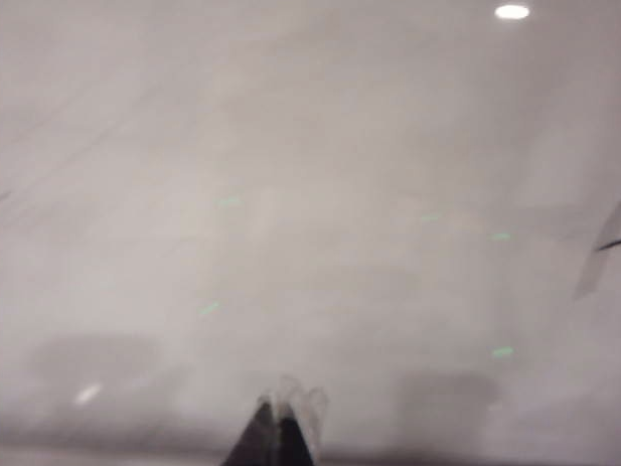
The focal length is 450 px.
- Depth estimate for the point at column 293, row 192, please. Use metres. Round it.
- About 0.33 metres
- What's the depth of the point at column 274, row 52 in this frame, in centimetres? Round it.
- About 30 centimetres
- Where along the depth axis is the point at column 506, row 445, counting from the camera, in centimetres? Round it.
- About 41 centimetres
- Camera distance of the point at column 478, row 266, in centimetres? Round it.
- About 36 centimetres
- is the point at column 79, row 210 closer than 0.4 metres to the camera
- Yes
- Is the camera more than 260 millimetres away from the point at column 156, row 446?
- Yes
